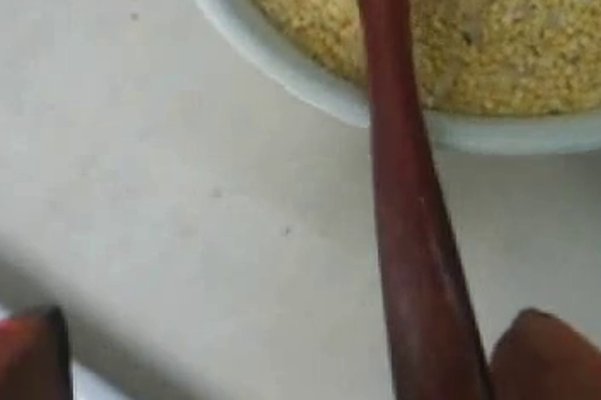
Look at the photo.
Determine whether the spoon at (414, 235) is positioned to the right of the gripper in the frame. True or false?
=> True.
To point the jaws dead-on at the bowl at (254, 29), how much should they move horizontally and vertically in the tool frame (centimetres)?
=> 0.6cm left, then 4.1cm up.
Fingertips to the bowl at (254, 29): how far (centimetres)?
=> 5.5cm.
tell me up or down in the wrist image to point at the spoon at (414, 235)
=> Up.
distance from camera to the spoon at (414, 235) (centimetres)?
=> 11.3cm.
